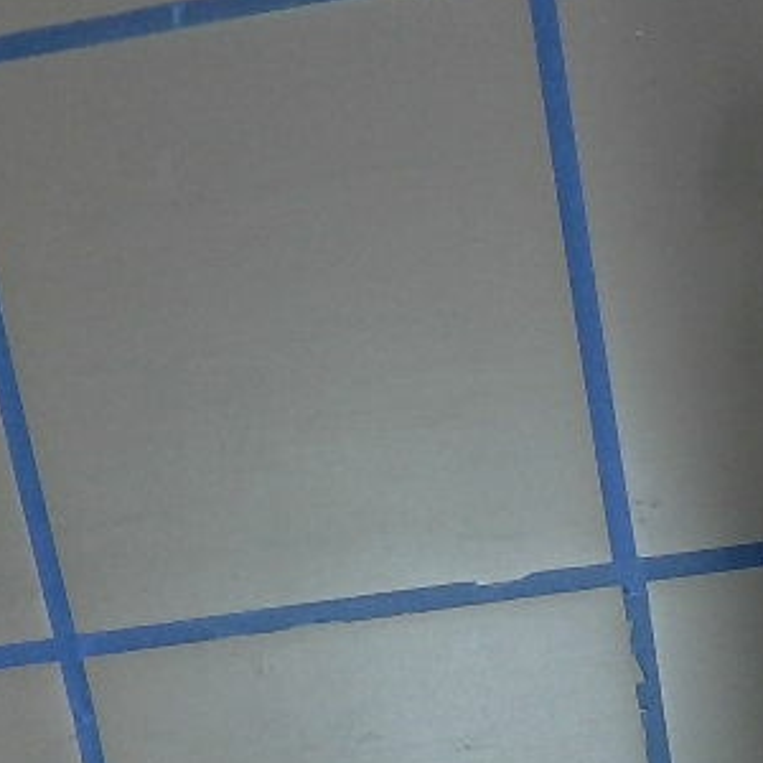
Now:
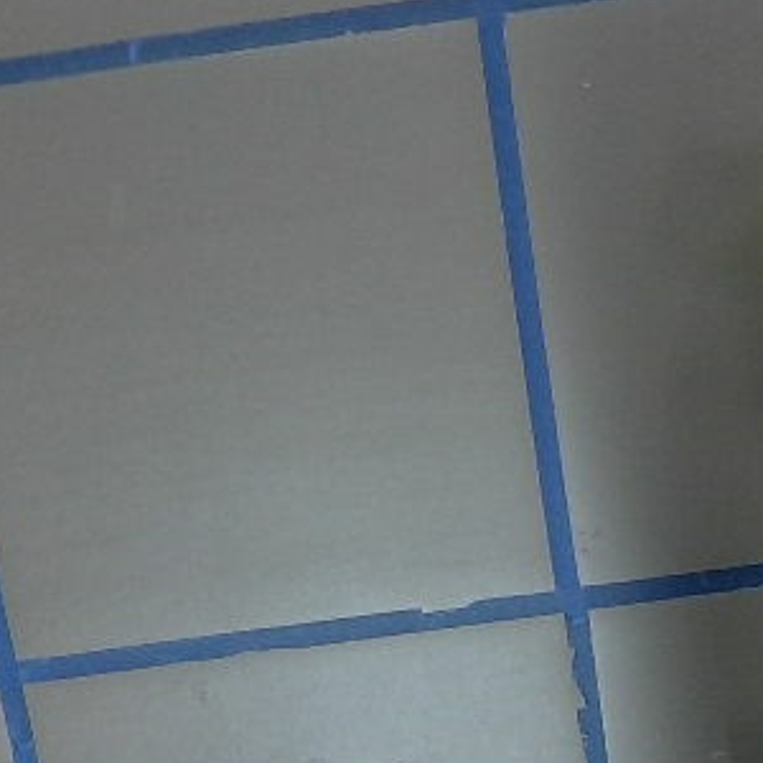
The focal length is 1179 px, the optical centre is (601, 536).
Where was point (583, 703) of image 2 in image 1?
[642, 677]
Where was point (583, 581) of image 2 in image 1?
[640, 552]
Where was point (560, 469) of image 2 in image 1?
[617, 437]
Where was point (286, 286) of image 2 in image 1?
[334, 252]
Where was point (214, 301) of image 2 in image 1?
[263, 269]
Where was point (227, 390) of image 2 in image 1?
[277, 360]
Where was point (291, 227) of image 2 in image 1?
[338, 192]
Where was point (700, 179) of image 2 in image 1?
[760, 130]
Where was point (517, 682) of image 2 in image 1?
[574, 656]
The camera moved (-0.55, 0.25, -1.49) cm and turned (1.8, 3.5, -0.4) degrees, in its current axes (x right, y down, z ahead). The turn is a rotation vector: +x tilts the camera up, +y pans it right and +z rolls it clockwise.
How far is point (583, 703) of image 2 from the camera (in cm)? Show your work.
Match in image 1: (642, 677)
Lens distortion: small
With the camera's turn undone = (642, 677) rotated by (-1.8, -3.5, 0.4) degrees = (569, 715)
Shift in x = 569 − 583 = -14 px
Pixels from centre = 569 − 601 = -32 px
Depth = (focal length × move right − pixels from centre × move ahead) ÷ shift = (1179 × (-0.55) − (-32) × (-1.49)) ÷ (-14) = (-648.45 − 47.68) ÷ (-14) = -696.13 ÷ (-14) = 49.7 cm
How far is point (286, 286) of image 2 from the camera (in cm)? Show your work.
Match in image 1: (334, 252)
Lens distortion: small
With the camera's turn undone = (334, 252) rotated by (-1.8, -3.5, 0.4) degrees = (261, 285)
Shift in x = 261 − 286 = -25 px
Pixels from centre = 261 − 601 = -340 px
Depth = (focal length × move right − pixels from centre × move ahead) ÷ shift = (1179 × (-0.55) − (-340) × (-1.49)) ÷ (-25) = (-648.45 − 506.6) ÷ (-25) = -1155.05 ÷ (-25) = 46.2 cm
